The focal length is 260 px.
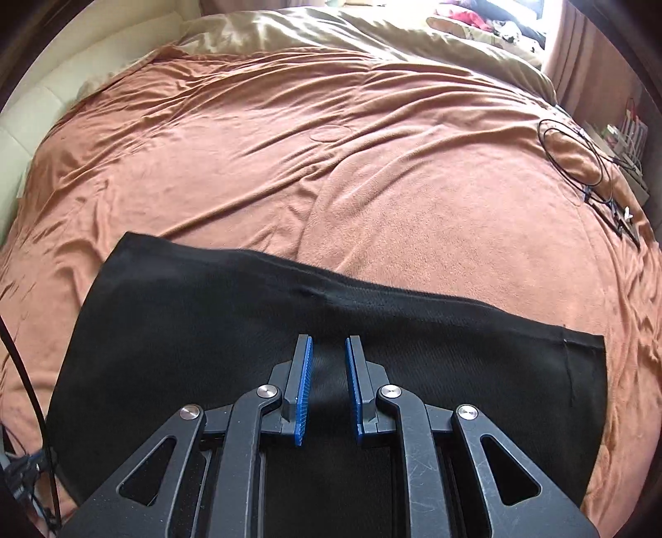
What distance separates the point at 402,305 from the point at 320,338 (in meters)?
0.043

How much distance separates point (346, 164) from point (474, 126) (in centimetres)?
22.6

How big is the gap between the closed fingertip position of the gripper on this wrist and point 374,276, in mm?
54

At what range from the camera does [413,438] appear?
0.056 meters

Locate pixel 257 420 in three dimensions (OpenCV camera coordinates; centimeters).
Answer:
(-1.9, 3.9, 6.5)

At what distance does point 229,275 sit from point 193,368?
0.179ft

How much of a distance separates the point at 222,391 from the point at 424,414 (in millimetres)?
92

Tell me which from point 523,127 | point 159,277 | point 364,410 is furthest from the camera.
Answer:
point 523,127

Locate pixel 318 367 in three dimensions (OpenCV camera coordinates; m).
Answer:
(-0.004, 0.038, 0.112)

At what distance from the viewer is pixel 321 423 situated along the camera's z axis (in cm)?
9.8

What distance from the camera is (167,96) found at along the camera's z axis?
0.374 metres

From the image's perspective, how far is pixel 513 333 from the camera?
0.127 m

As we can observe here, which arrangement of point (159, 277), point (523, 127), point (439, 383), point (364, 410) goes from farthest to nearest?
1. point (523, 127)
2. point (159, 277)
3. point (439, 383)
4. point (364, 410)

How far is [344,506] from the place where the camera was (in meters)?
0.077

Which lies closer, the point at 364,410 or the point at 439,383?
the point at 364,410

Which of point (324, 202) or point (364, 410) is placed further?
point (324, 202)

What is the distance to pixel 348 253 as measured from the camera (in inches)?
6.44

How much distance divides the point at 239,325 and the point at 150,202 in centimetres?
18.0

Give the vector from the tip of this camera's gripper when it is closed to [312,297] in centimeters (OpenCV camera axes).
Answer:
(-0.8, -2.9, -0.4)

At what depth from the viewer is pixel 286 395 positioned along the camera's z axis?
74 mm

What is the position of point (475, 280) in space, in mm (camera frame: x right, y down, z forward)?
(97, 0, 153)

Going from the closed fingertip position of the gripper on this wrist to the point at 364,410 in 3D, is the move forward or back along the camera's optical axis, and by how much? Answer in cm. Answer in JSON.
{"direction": "back", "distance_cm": 6.2}

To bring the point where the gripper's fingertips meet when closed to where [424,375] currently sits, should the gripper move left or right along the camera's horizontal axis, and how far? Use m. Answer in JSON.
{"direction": "right", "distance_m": 0.045}

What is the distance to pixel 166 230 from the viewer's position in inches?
7.25

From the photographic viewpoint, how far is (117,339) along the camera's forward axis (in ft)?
0.437

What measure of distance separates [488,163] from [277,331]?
10.78 inches

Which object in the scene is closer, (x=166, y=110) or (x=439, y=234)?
(x=439, y=234)
